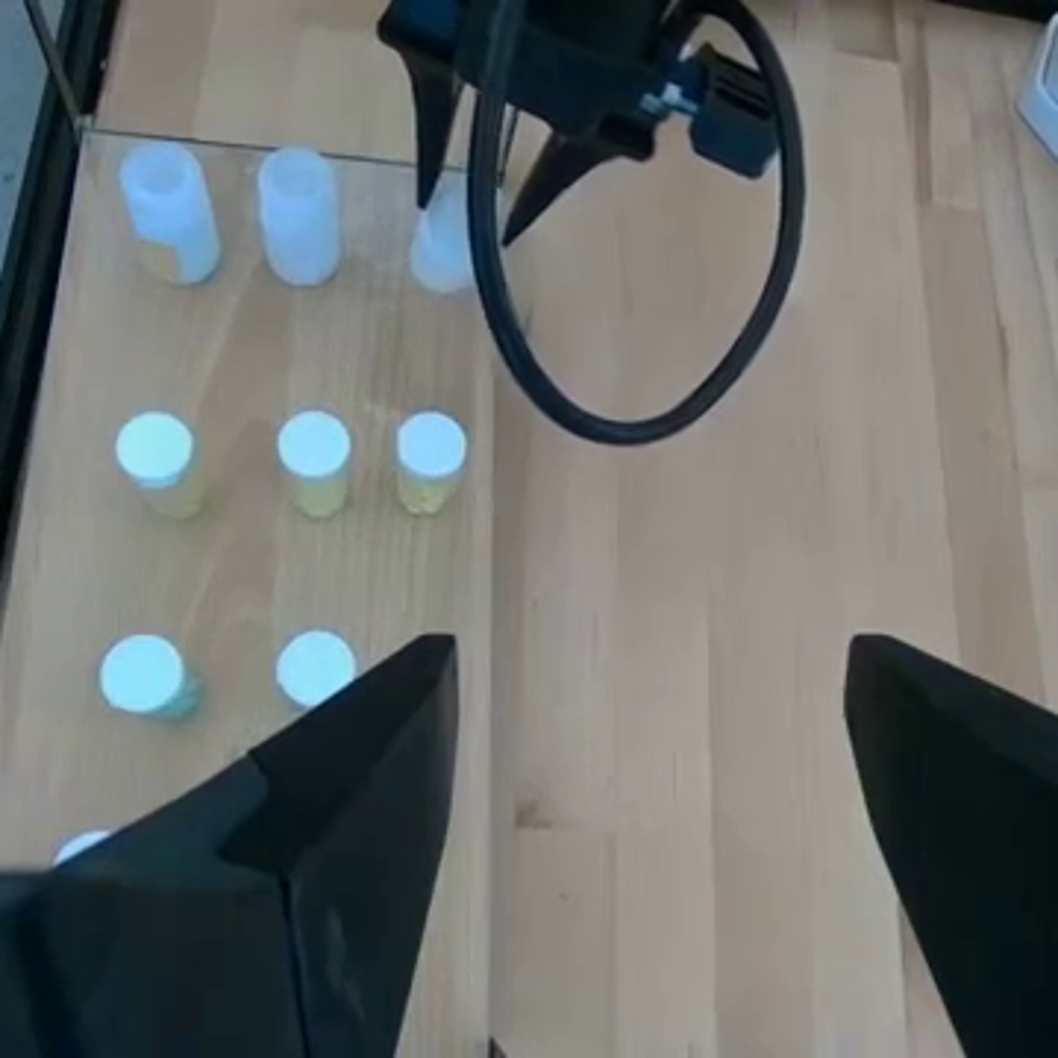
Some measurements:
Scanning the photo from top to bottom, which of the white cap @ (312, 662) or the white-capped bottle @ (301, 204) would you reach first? the white-capped bottle
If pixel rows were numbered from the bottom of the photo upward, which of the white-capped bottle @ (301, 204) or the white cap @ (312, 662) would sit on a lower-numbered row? the white cap
